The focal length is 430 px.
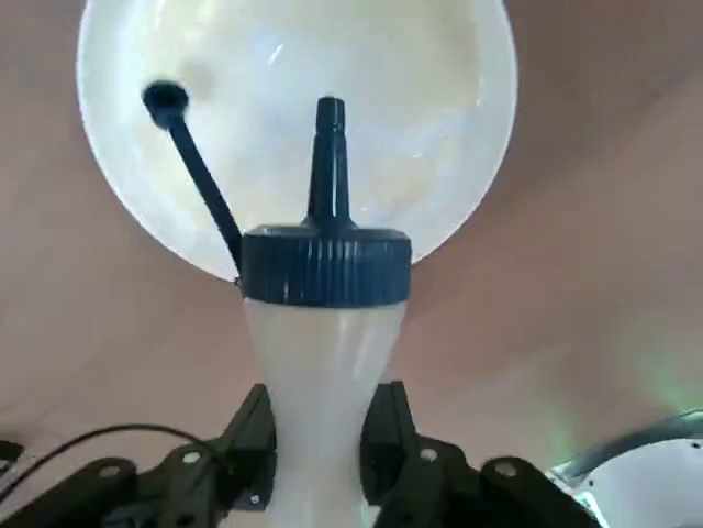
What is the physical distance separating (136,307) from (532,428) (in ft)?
1.30

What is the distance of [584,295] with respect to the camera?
31.1 centimetres

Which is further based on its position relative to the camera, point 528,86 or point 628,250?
point 628,250

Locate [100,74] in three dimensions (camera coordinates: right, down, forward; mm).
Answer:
(-100, -76, 165)

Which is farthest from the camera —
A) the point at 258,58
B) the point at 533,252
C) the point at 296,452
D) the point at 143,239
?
the point at 533,252

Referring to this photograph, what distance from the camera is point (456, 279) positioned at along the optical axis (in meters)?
0.28

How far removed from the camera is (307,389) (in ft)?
0.35

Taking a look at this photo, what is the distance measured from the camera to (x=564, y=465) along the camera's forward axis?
523 millimetres

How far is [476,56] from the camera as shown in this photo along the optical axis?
0.18 m

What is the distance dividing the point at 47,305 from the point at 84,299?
0.02m

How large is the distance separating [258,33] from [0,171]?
14.1 centimetres

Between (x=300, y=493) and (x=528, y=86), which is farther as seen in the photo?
(x=528, y=86)

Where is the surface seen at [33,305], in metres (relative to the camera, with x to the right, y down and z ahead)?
(-0.195, 0.022, 0.256)

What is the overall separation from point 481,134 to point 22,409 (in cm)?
37.8

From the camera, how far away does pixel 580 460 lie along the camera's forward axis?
20.40 inches

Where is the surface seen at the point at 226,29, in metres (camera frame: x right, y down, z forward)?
(-0.052, -0.096, 0.170)

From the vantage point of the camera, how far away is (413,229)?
9.25 inches

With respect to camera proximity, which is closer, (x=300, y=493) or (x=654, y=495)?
(x=300, y=493)

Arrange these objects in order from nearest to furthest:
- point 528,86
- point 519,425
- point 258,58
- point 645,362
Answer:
1. point 258,58
2. point 528,86
3. point 645,362
4. point 519,425

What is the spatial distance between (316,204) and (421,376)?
0.28 meters

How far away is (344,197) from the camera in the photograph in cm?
11.2

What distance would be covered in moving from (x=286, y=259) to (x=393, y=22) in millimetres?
130

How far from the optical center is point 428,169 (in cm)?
22.1
